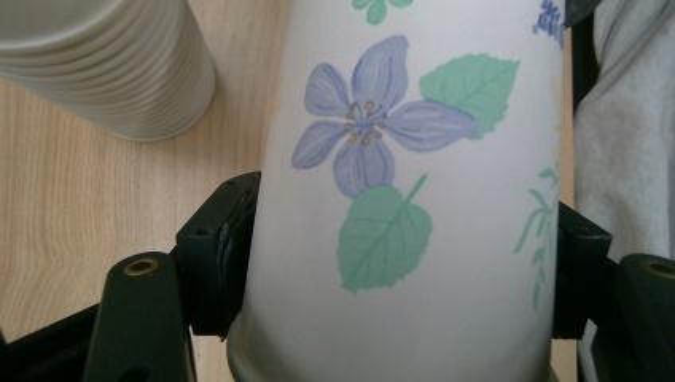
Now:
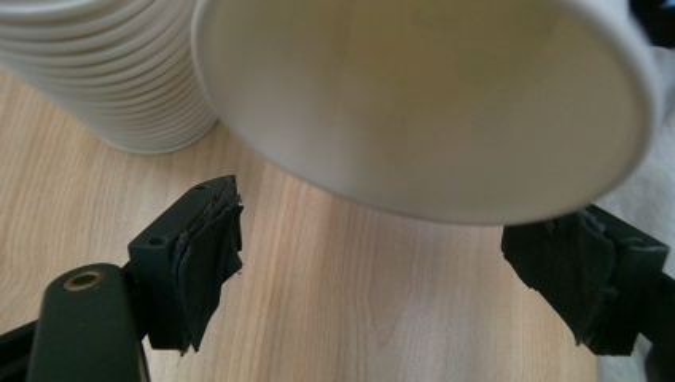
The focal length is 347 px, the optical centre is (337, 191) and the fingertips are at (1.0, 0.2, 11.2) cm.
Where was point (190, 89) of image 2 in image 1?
[184, 77]
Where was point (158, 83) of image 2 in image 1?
[154, 80]
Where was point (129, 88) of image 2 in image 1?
[129, 89]
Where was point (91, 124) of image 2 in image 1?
[97, 121]
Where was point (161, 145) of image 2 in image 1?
[164, 132]
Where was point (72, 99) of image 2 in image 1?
[80, 105]
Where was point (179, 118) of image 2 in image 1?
[177, 106]
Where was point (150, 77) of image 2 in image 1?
[145, 77]
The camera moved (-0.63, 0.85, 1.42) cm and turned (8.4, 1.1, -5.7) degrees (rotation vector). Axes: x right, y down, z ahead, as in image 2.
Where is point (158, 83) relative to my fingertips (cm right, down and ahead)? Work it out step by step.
Match in image 1: (154, 80)
Lens distortion: small
With the camera's turn undone = (154, 80) rotated by (-8.4, -1.1, 5.7) degrees = (162, 116)
Parallax in y = 116 - 83 = 33 px
Pixels from centre = 116 - 191 = -75 px
Depth = (focal length * move down - pixels from centre * move ahead) / parallax = (347 * 0.85 - (-75) * 1.42) / 33 = (294.95 - (-106.5)) / 33 = 401.45 / 33 = 12.2 cm
Right of the camera = (x - centre x) * depth / focal length = (158 - 337) * 12.2 / 347 = -6.3 cm
Down from the camera = (y - centre y) * depth / focal length = (83 - 191) * 12.2 / 347 = -3.8 cm
From the fingertips = (right, down, depth) - fingertips = (-6.3, -3.8, 12.2) - (1.0, 0.2, 11.2) = (-7.3, -4.0, 1.0) cm
If I closed now, would that point be between the fingertips? no
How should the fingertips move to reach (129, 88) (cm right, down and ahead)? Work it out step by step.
Match in image 1: (129, 89)
Lens distortion: small
With the camera's turn undone = (129, 89) rotated by (-8.4, -1.1, 5.7) degrees = (136, 122)
Parallax in y = 122 - 88 = 34 px
Pixels from centre = 122 - 191 = -69 px
Depth = (focal length * move down - pixels from centre * move ahead) / parallax = (347 * 0.85 - (-69) * 1.42) / 34 = (294.95 - (-97.98)) / 34 = 392.93 / 34 = 11.6 cm
Right of the camera = (x - centre x) * depth / focal length = (129 - 337) * 11.6 / 347 = -7.0 cm
Down from the camera = (y - centre y) * depth / focal length = (88 - 191) * 11.6 / 347 = -3.4 cm
From the fingertips = (right, down, depth) - fingertips = (-7.0, -3.4, 11.6) - (1.0, 0.2, 11.2) = (-8.0, -3.6, 0.4) cm
If I closed now, would that point be between the fingertips? no
